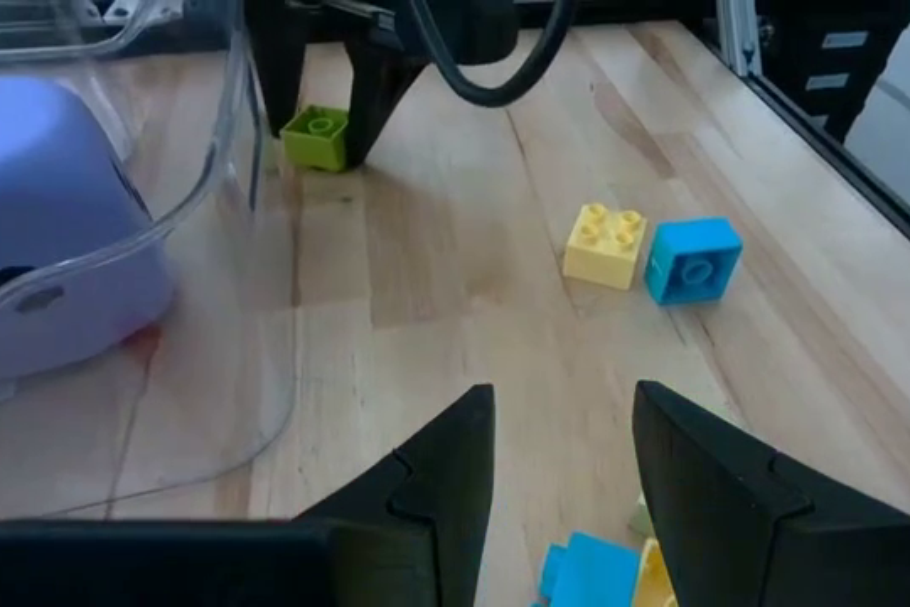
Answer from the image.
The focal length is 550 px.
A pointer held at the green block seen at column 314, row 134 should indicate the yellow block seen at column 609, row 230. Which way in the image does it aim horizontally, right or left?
right
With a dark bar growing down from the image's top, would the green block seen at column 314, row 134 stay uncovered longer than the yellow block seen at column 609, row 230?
no
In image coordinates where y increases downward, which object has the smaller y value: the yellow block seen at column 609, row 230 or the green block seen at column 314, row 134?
the green block
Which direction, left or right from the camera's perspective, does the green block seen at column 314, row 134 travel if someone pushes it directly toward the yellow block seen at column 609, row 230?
right
